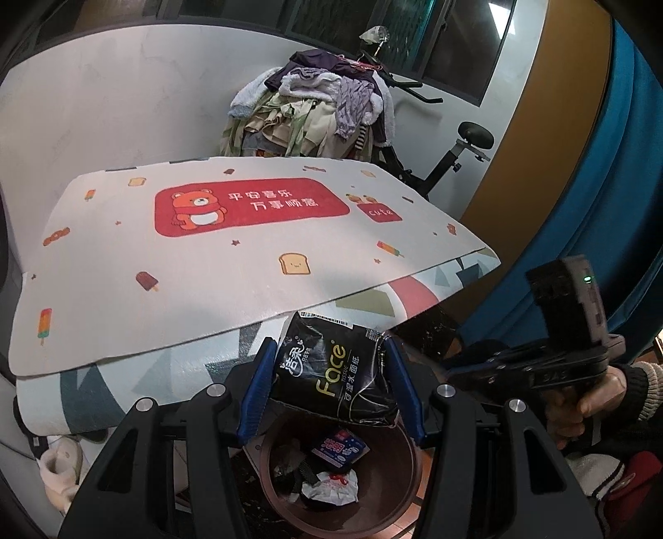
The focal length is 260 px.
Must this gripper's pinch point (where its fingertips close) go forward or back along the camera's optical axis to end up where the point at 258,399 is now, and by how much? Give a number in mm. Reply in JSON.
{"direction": "back", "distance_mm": 48}

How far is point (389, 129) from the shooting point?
1.056 meters

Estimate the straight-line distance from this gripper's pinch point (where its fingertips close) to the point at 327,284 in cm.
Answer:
21.3

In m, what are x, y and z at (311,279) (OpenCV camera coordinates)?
(-0.024, 0.005, 0.340)

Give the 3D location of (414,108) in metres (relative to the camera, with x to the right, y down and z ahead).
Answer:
(0.548, -1.088, 1.338)

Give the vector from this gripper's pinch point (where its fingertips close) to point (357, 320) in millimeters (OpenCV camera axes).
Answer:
(35, 21, 185)

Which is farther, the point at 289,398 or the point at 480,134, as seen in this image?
the point at 480,134

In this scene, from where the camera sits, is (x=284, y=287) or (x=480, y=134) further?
(x=480, y=134)

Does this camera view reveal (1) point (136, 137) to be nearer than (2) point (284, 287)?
No

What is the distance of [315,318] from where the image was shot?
5.11 inches

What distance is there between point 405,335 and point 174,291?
91.4 cm

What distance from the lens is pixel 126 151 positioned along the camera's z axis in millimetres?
764

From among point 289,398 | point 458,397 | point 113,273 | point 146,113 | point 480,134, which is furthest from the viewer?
point 480,134

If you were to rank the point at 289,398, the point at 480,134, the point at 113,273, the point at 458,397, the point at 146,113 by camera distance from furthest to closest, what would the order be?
the point at 480,134 → the point at 146,113 → the point at 113,273 → the point at 289,398 → the point at 458,397

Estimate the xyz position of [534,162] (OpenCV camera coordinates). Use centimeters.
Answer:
(74.3, -41.2, 63.5)

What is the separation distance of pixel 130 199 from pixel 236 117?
85.2cm

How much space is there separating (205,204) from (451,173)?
1.440 m

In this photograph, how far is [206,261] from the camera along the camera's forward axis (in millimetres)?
308

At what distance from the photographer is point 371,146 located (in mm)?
1088

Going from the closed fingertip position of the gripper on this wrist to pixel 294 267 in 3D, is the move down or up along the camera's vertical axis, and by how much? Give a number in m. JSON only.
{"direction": "up", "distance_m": 0.046}

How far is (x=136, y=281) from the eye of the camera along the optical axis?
249 millimetres

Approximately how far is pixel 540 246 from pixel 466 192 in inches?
30.62

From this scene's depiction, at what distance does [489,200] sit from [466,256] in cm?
48.7

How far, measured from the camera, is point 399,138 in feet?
4.905

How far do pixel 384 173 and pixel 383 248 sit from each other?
1.616ft

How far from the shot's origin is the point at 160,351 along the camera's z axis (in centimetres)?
20.6

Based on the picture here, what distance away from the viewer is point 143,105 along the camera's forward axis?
0.685 meters
